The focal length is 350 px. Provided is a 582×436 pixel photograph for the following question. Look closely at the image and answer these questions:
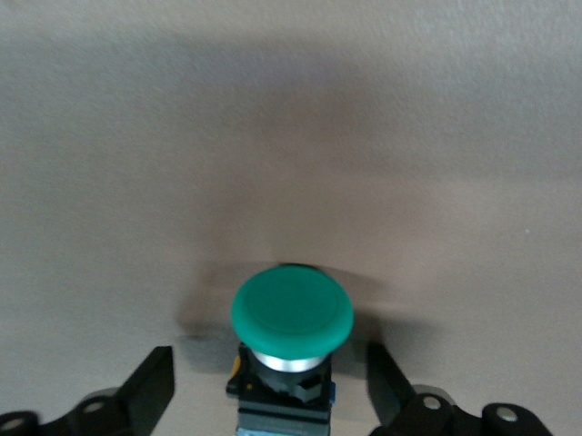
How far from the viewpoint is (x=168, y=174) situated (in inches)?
4.59

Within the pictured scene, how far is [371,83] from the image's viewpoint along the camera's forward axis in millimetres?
98

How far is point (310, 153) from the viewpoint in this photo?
109 millimetres

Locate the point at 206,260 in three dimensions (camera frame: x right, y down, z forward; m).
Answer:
(-0.032, 0.014, 0.131)

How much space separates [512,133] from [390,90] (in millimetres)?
38

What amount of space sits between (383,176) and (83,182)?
0.101 metres

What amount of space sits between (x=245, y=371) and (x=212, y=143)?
0.270 feet

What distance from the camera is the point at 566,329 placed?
0.422 ft

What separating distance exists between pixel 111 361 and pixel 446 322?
0.147m

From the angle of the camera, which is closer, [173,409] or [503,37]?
[503,37]

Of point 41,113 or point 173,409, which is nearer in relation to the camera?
point 41,113

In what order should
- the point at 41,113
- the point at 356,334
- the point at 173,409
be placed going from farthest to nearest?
the point at 173,409 → the point at 356,334 → the point at 41,113

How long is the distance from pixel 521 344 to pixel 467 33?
0.113 metres

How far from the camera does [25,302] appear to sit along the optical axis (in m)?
0.149

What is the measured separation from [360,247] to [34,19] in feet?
0.392

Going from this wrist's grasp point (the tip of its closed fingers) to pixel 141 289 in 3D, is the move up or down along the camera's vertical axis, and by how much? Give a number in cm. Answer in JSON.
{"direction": "up", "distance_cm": 3.5}

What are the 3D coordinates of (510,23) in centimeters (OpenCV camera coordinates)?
(5.5, -5.1, 8.9)

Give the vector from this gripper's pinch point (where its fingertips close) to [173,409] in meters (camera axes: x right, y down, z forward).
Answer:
(-0.049, 0.030, 0.008)

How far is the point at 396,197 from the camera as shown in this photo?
11.3 cm

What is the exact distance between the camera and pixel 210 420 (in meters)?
0.173

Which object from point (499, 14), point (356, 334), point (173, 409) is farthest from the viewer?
point (173, 409)

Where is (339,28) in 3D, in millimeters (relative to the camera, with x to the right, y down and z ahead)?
(12, -52, 93)

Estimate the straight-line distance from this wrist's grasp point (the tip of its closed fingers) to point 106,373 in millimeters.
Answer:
79

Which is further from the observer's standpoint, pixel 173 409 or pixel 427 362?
pixel 173 409

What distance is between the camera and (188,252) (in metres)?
0.130

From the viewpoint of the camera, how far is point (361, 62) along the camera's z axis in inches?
3.79

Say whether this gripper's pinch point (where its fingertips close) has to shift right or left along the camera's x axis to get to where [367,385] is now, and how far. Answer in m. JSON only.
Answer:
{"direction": "right", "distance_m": 0.041}
